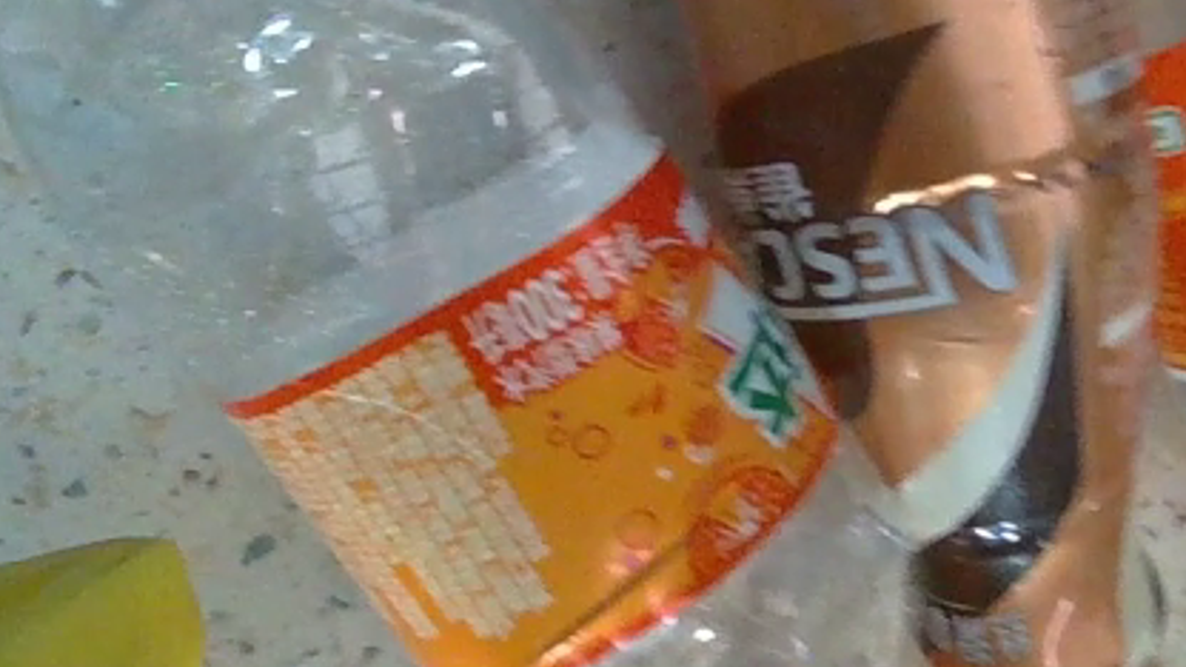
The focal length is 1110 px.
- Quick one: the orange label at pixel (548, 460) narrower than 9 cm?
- yes
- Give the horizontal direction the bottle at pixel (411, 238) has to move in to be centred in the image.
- right
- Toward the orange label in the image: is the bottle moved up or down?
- down
